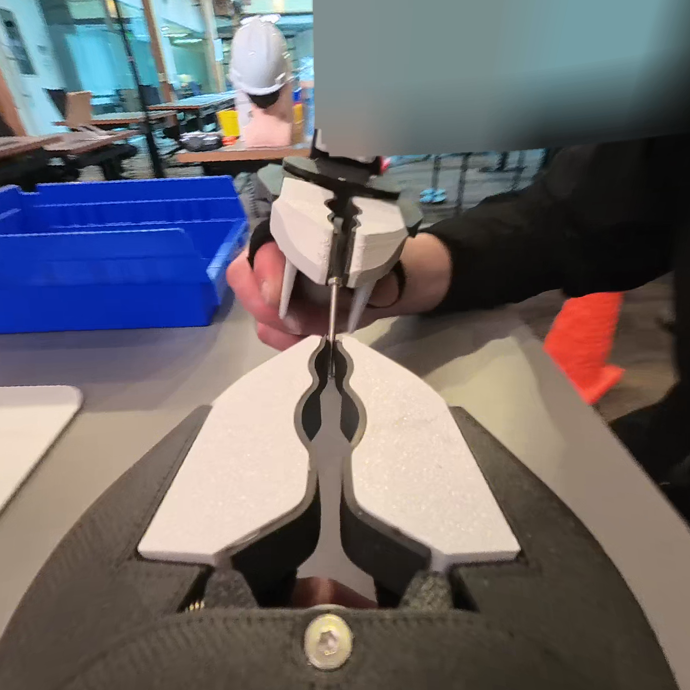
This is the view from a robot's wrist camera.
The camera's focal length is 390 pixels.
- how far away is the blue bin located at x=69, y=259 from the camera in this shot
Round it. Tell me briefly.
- Looks like 34 cm.
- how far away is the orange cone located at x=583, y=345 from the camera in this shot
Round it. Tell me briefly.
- Looks like 142 cm.
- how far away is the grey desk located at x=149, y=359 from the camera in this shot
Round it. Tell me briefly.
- Looks like 35 cm.
